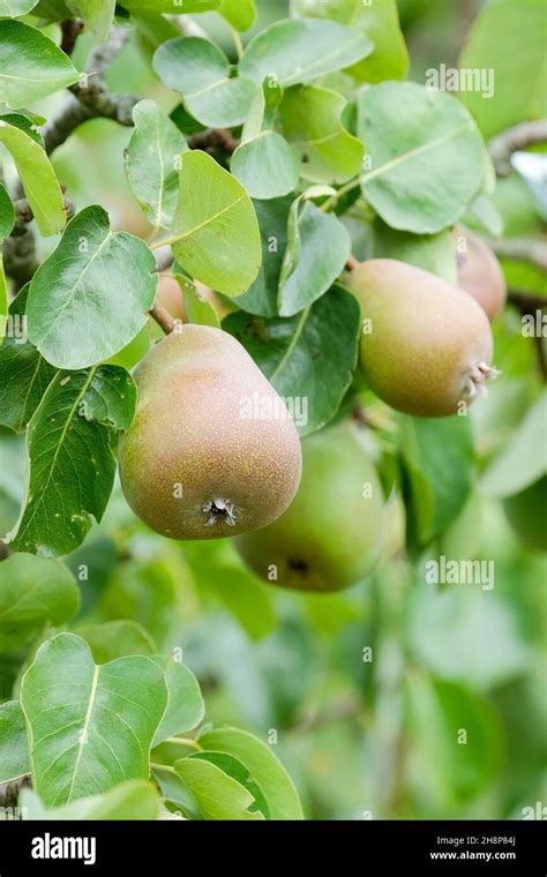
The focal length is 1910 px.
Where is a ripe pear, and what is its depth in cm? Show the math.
Position in the image: (208, 441)
Opposite edges: (192, 325), (222, 536)
Apparent span = √((222 − 192)² + (536 − 325)²) = 213 px
Actual span ≈ 7.2 cm
Depth = focal length × actual span / apparent span = 1910 × 7.2 / 213 = 64.6 cm
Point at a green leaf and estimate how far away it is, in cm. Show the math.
Position in the image: (72, 458)
Opposite edges: (42, 553), (102, 366)
Apparent span = √((102 − 42)² + (553 − 366)²) = 196 px
Actual span ≈ 6.9 cm
Depth = focal length × actual span / apparent span = 1910 × 6.9 / 196 = 67.2 cm
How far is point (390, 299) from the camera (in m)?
0.741
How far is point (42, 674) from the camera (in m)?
0.662
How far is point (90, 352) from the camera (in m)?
0.639
